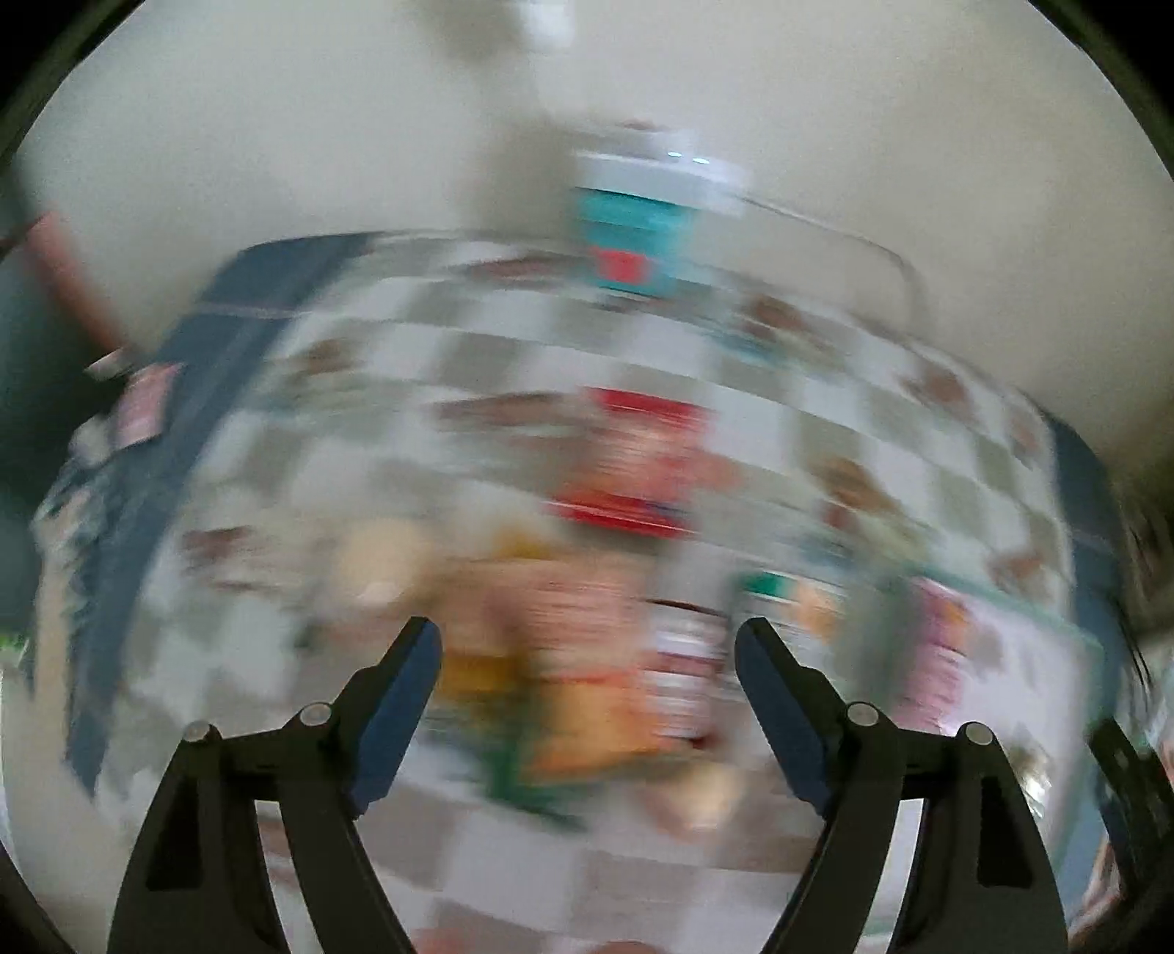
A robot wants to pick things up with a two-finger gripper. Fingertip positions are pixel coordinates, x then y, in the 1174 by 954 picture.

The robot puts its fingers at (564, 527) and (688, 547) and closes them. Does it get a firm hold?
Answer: No

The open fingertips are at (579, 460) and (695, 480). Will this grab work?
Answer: Yes

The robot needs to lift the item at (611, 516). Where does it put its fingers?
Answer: [[567, 438], [702, 478]]

